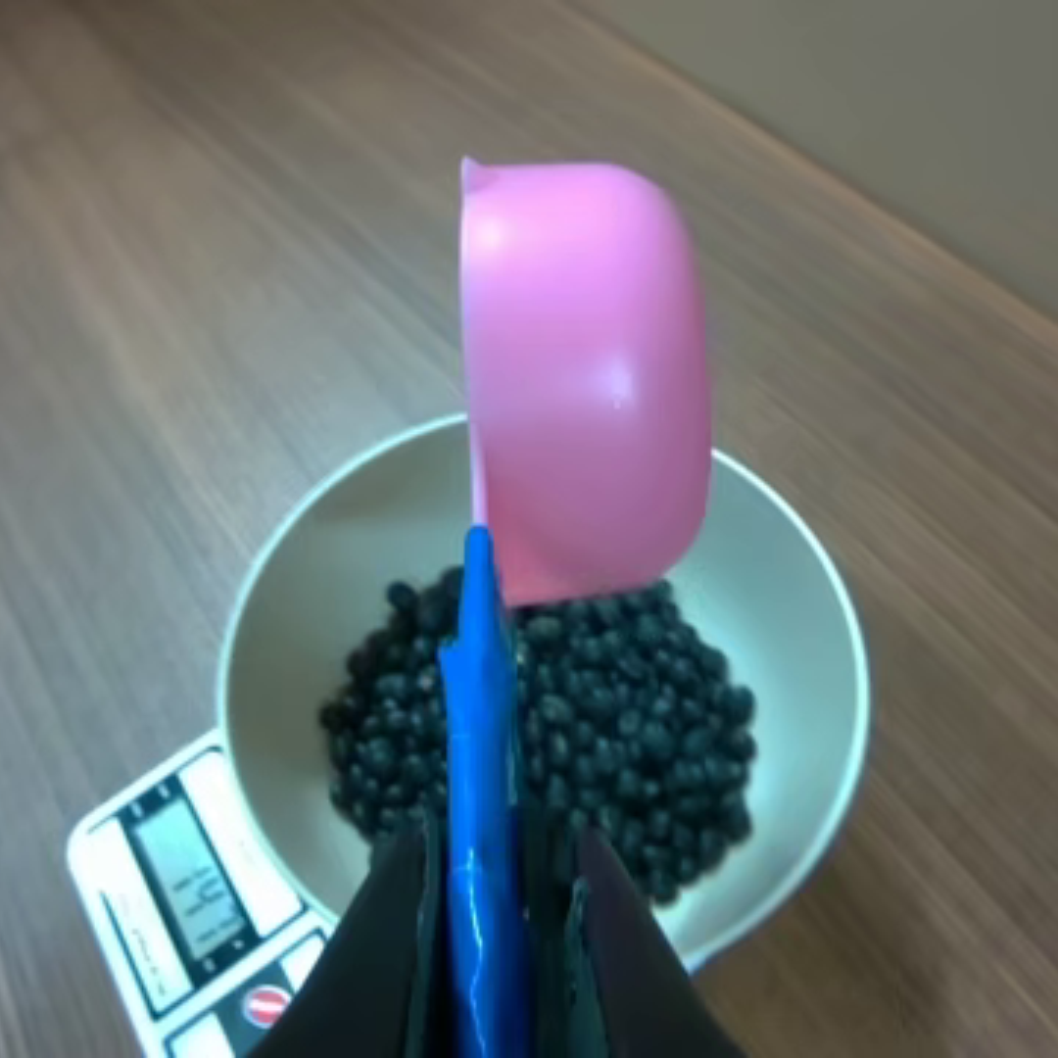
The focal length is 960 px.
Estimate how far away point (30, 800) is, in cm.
34.1
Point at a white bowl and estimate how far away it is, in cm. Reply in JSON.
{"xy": [371, 533], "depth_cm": 30.3}
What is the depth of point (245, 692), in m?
0.258
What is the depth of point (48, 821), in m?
0.336
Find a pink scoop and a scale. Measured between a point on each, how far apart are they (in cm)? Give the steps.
Pink scoop: at (580, 289), depth ≈ 11.8 cm
Scale: at (207, 927), depth ≈ 29.8 cm
Offset across the image ≈ 18.6 cm
Depth offset = 29.8 - 11.8 = 18.0 cm
Straight-line distance = √(offset across the image² + depth offset²) = √(18.6² + 18.0²) = 25.9 cm
